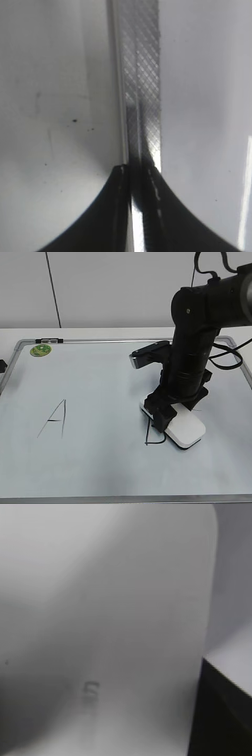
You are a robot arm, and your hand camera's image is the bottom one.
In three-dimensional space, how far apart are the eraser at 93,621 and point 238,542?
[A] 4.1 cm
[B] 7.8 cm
B
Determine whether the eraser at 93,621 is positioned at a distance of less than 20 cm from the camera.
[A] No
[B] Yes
B
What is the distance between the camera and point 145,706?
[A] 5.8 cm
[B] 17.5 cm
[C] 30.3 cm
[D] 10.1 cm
D
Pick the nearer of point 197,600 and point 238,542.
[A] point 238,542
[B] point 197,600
B
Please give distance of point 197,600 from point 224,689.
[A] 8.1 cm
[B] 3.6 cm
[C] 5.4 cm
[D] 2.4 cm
D
